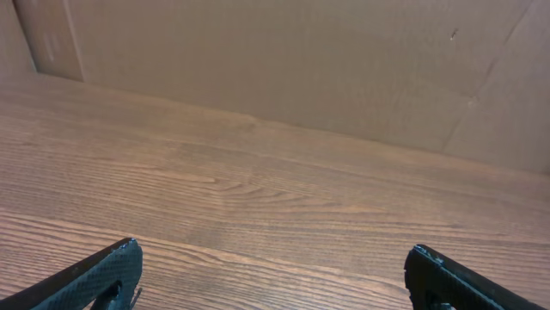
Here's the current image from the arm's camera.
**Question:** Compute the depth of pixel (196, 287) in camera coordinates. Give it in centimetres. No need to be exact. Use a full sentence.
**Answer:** The z-distance from the camera to pixel (196, 287) is 25 centimetres.

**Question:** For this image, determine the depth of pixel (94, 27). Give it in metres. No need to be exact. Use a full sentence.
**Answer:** The depth of pixel (94, 27) is 0.53 metres.

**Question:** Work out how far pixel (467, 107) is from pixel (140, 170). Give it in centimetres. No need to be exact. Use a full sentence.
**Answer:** The distance separating pixel (467, 107) and pixel (140, 170) is roughly 62 centimetres.

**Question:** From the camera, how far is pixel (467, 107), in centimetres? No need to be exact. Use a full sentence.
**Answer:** From the viewpoint of this photo, pixel (467, 107) is 57 centimetres away.

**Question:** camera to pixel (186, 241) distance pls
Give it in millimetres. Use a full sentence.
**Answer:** From the viewpoint of this photo, pixel (186, 241) is 296 millimetres away.

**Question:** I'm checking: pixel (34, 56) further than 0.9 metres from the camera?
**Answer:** no

